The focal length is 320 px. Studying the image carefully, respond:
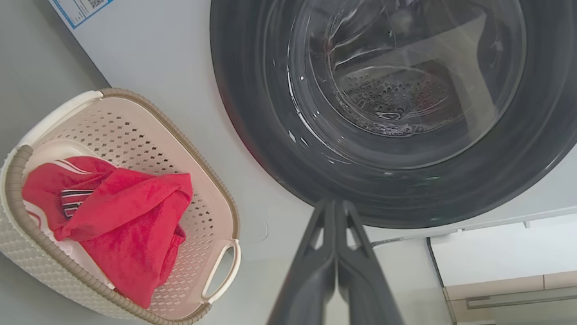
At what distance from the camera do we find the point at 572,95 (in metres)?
0.28

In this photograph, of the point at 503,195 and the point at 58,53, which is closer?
the point at 503,195

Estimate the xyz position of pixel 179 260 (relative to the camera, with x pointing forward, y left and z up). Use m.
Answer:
(0.481, 0.155, -0.142)

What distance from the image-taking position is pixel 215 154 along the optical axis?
1.707 feet

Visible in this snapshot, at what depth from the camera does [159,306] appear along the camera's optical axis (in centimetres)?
42.1

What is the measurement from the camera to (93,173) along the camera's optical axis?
0.43m

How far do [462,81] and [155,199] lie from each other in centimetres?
42.5

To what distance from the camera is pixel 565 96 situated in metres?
0.29

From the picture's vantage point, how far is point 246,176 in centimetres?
53.2

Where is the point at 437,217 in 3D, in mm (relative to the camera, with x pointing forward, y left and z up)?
(386, -190, -72)

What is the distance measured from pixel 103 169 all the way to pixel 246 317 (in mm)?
464

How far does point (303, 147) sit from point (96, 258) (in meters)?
0.28

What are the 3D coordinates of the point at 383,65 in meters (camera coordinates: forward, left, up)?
(0.414, -0.128, 0.131)

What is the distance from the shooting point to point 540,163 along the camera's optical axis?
0.32 m

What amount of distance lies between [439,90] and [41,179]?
0.49 m

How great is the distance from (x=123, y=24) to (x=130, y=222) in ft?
0.82

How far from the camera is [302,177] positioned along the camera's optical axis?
0.46 metres

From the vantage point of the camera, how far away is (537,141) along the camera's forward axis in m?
0.32

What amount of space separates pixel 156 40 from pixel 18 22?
0.659ft
